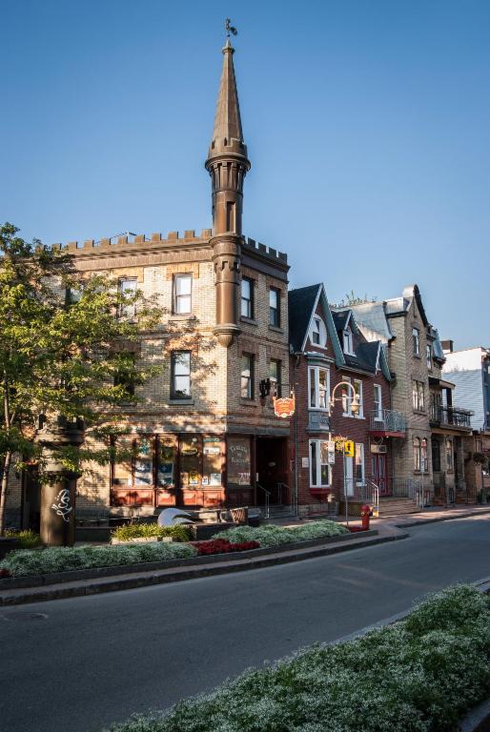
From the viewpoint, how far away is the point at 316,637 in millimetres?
8727

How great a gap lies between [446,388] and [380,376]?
451 inches

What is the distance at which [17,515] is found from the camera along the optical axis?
26.2 metres

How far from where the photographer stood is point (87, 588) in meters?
12.1

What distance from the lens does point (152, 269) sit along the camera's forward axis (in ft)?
89.1

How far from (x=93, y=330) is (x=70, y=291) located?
8428 millimetres

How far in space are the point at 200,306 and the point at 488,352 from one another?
3825 centimetres

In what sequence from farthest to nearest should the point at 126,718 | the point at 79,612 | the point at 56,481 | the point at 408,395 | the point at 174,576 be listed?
the point at 408,395 > the point at 56,481 > the point at 174,576 > the point at 79,612 > the point at 126,718

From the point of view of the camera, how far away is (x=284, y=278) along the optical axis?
29672mm

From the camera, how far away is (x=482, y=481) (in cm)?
5003

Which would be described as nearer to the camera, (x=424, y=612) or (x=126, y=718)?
(x=126, y=718)

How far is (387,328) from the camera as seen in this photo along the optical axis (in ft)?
132

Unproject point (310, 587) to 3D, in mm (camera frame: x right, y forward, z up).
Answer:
(1259, 12719, -4273)

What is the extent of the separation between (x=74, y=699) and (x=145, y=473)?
20.2m

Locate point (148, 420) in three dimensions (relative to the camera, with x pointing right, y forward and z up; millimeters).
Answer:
(-3861, 26328, -2187)

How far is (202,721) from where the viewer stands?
15.7 feet

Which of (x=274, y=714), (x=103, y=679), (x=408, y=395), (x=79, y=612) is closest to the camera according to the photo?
(x=274, y=714)

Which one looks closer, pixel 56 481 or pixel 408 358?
pixel 56 481

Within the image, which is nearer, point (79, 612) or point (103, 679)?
point (103, 679)

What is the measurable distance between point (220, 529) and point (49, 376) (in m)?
6.99

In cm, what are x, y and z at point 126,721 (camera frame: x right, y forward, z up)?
(-91, 504, -272)

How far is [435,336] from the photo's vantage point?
1848 inches

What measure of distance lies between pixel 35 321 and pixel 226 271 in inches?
376
